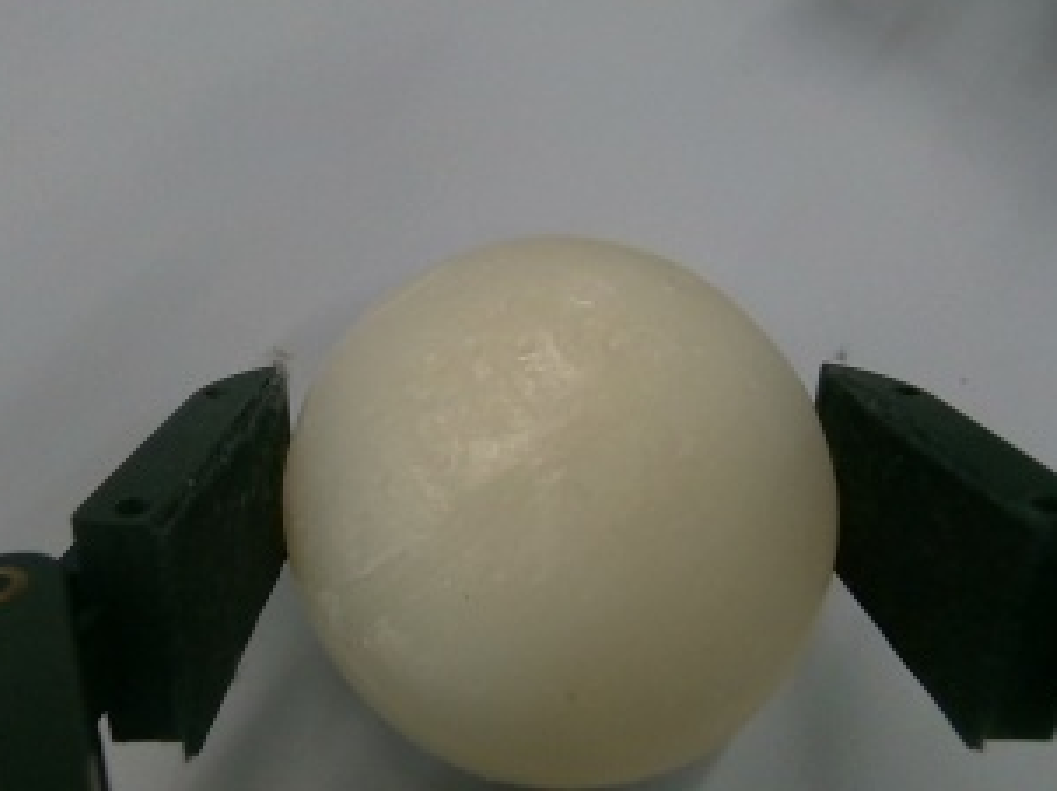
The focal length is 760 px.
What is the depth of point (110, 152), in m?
0.145
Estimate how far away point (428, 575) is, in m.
0.073
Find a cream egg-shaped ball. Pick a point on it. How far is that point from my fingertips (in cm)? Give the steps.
Where the fingertips would meet: at (537, 421), depth: about 11.4 cm
Cream egg-shaped ball: at (561, 516), depth: about 7.3 cm
Ahead = object depth - fingertip depth = 7.3 - 11.4 = -4.1 cm
Right of the fingertips: about -0.1 cm
Down from the fingertips: about 0.6 cm
Total distance = sqrt(ahead^2 + right^2 + down^2) = sqrt((-4.1)^2 + (-0.1)^2 + 0.6^2) = 4.1 cm
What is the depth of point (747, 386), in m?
0.080
